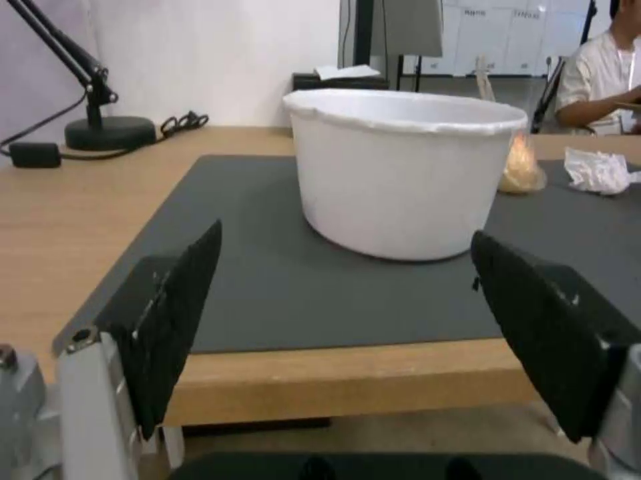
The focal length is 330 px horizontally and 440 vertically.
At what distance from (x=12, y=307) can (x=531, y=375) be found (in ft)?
1.009

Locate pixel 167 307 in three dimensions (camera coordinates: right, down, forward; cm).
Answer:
(-4.2, 1.4, 8.8)

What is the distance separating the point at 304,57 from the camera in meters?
0.784

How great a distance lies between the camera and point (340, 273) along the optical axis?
0.885 feet

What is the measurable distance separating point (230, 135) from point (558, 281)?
689mm

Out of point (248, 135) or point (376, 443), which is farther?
point (376, 443)

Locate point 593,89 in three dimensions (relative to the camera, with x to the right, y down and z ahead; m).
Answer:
(1.522, -0.635, 1.801)

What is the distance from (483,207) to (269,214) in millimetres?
215

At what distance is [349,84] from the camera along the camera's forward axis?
25.66 inches

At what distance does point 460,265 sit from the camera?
0.285m

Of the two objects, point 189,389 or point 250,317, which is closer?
point 189,389

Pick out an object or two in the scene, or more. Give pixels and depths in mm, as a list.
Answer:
- bowl (400,169): 245 mm

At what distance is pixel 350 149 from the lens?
9.87 inches

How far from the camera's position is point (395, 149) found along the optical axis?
23.8cm

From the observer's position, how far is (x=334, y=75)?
0.659 metres

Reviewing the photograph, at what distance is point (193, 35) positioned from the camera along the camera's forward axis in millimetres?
745

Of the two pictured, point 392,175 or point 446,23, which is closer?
point 392,175

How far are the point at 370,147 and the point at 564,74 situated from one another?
2233mm
